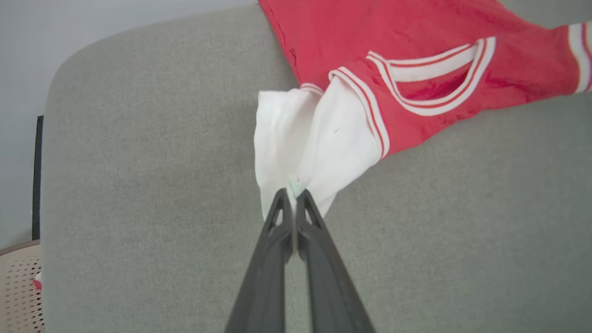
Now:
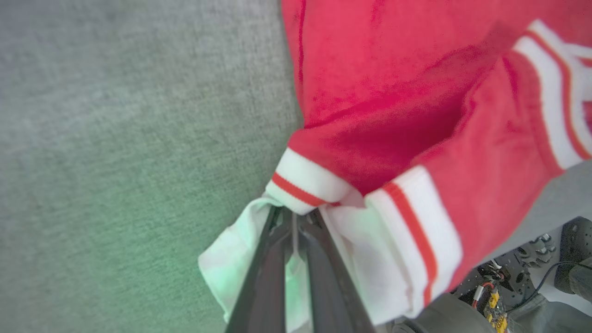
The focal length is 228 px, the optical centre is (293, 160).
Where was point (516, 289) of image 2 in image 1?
out of view
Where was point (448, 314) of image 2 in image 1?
out of view
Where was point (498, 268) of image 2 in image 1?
out of view
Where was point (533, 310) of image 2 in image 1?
out of view
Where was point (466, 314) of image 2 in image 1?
out of view
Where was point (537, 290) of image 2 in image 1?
out of view
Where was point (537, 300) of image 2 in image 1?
out of view
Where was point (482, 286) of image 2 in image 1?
out of view
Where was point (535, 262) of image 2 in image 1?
out of view
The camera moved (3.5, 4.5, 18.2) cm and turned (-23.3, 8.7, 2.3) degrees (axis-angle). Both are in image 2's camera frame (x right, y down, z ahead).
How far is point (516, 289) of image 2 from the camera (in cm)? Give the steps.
In image 1: out of view, so can't triangulate
Depth by eye ≈ 44.3 cm
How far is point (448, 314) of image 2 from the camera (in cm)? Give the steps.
In image 1: out of view, so can't triangulate
Depth by eye ≈ 32.5 cm
